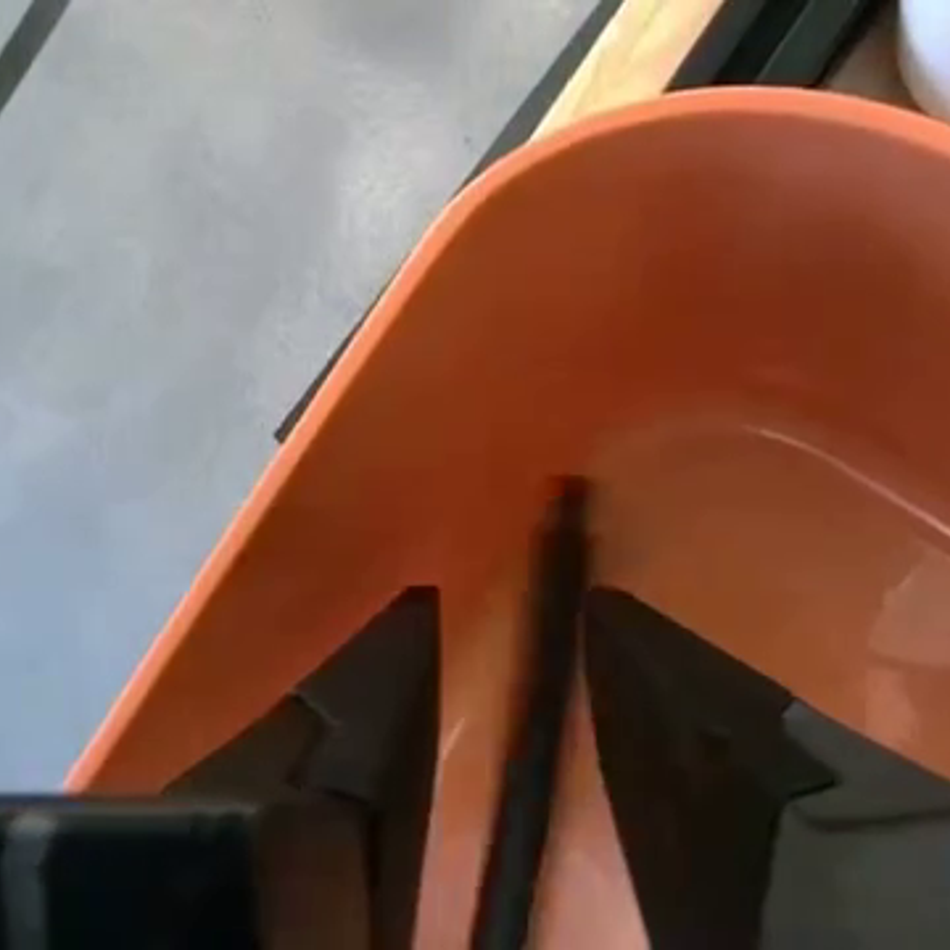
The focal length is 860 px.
[request] Estimate how much forward motion is left before the fingertips come level with the thin black stick @ [539, 658]. Measure in cm.
[reply] 3.1
[request] How far sideways must you move the gripper to be aligned with the terracotta bin @ [866, 529], in cm? Count right as positive.
[reply] 5.9
[request] Am I supposed to move up or down in my camera frame to point at the thin black stick @ [539, 658]?
[reply] down
